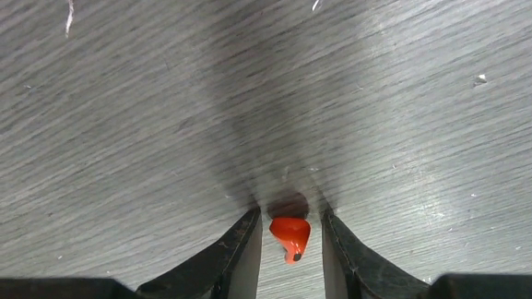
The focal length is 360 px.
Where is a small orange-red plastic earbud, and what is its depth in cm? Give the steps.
Position in the image: (291, 233)
Opposite edges: (284, 217), (303, 253)
Span in the image = √((303 - 284)² + (253 - 217)²) = 41 px
Actual span ≈ 1.6 cm
Distance = focal length · actual span / span in the image = 360 · 1.6 / 41 = 14.0 cm
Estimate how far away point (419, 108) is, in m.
0.11
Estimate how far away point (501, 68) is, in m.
0.10
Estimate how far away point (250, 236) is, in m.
0.11
